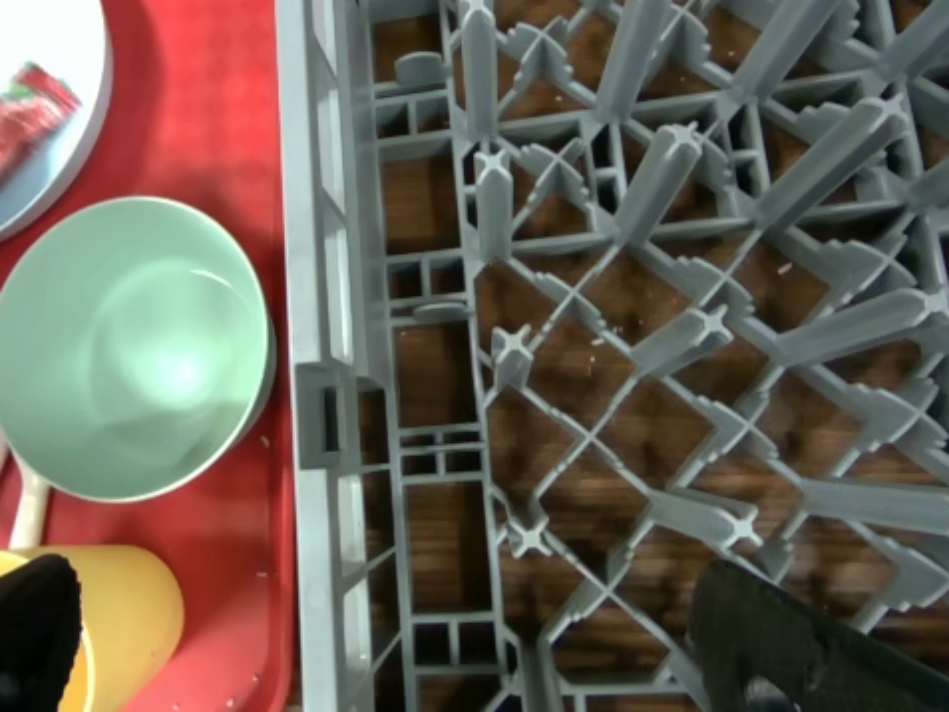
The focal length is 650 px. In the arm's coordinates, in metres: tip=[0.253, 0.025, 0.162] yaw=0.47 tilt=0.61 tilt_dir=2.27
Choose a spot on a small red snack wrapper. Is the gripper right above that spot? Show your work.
Small red snack wrapper: pixel (24, 114)
Spot straight below the gripper: (449, 506)
Error right in the image ≈ -0.201 m
Error up in the image ≈ 0.181 m
Image right, in the arm's axes = (cos(yaw), sin(yaw)) = (cos(0.47), sin(0.47)) = (0.892, 0.453)
Image up, in the arm's axes = (-sin(yaw), cos(yaw)) = (-0.453, 0.892)
Move = error right × image right + error up × image up = -0.201 × (0.892, 0.453) + 0.181 × (-0.453, 0.892) = (-0.261, 0.070) m
New position = tip + move = (0.253, 0.025) + (-0.261, 0.070) = (-0.008, 0.095) m
Distance to move = √((-0.261)² + 0.070²) = 0.270 m
Lined up (within 0.02 m)? 0.270 ≥ 0.02, so no
